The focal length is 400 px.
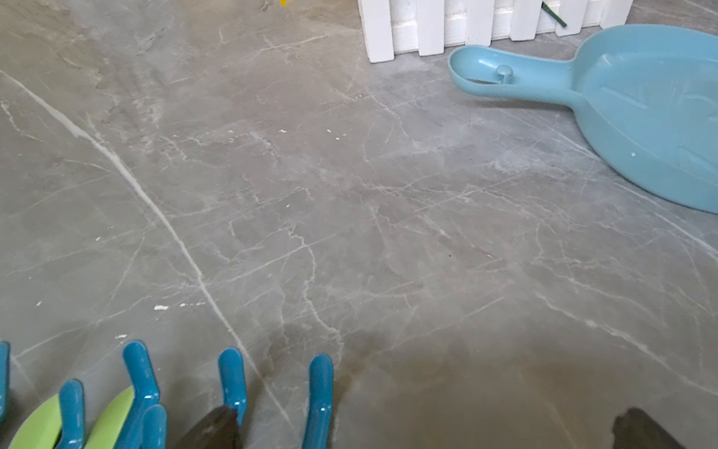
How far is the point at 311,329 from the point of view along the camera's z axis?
0.600 feet

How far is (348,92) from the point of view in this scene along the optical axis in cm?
27.6

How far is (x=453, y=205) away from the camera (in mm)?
211

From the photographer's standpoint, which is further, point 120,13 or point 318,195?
point 120,13

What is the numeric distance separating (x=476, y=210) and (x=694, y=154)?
0.127 meters

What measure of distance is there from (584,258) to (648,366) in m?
0.051

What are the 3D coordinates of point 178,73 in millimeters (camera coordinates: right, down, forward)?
(-130, -104, 310)

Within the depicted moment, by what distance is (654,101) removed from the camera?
0.218m

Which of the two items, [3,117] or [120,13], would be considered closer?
[3,117]

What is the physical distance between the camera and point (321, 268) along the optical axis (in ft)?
0.655

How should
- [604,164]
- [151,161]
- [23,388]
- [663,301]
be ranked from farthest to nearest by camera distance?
[151,161] > [604,164] > [23,388] > [663,301]

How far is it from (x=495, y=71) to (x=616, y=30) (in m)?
0.098

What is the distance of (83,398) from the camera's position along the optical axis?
0.591 feet

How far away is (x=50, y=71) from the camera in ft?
1.079

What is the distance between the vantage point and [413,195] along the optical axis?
21.8 cm

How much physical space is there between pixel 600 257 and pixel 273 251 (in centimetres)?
16.3

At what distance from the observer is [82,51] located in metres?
0.342

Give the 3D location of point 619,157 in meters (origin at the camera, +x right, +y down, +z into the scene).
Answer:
(0.144, -0.034, 0.199)

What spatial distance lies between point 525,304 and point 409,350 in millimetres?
56

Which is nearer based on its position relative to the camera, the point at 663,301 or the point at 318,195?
the point at 663,301

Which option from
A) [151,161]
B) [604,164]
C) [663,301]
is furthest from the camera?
[151,161]

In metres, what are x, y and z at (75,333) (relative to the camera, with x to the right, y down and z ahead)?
(-0.123, 0.044, 0.199)

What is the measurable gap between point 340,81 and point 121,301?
18.0 cm
